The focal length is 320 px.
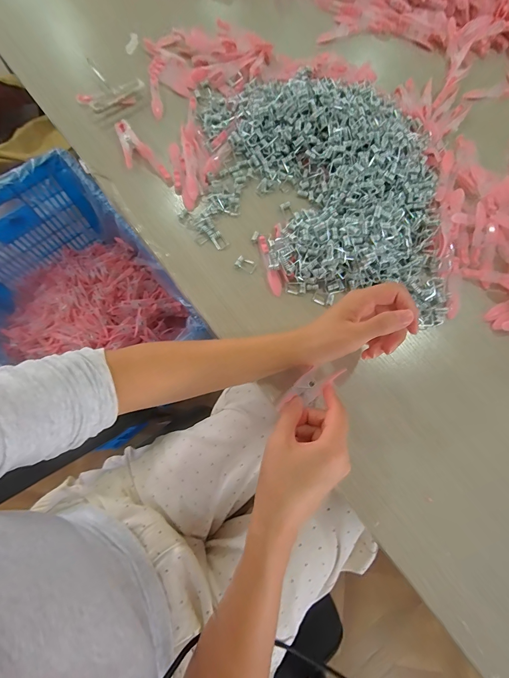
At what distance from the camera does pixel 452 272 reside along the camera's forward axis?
1.233 ft

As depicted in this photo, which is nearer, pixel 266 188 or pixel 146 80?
pixel 266 188

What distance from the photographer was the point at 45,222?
3.269 feet

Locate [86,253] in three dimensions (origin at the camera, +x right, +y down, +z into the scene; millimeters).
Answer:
(-555, -281, 1045)

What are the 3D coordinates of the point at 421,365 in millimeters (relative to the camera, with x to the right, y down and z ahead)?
(183, 29, 348)

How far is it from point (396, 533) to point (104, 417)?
0.955ft

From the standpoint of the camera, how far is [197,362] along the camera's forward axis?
305 mm

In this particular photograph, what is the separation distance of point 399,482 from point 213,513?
0.794ft

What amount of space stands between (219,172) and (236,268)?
0.141m

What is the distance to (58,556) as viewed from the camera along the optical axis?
233 mm

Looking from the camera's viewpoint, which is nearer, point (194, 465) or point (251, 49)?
point (194, 465)

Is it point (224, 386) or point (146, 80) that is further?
point (146, 80)

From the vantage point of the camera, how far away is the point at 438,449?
32.5 centimetres

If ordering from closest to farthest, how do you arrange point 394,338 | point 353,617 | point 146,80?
point 394,338 < point 146,80 < point 353,617

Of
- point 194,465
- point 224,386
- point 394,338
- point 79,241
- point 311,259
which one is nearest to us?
point 394,338

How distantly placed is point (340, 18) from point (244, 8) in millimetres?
166

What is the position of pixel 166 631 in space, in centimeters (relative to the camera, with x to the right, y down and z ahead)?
(-9.5, 31.6, 34.1)

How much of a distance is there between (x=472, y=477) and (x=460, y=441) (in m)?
0.034

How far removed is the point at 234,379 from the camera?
0.320 m

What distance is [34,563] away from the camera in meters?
0.216

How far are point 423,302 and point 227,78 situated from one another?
427 mm

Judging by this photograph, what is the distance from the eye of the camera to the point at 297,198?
416mm

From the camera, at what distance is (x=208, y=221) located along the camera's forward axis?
397 millimetres
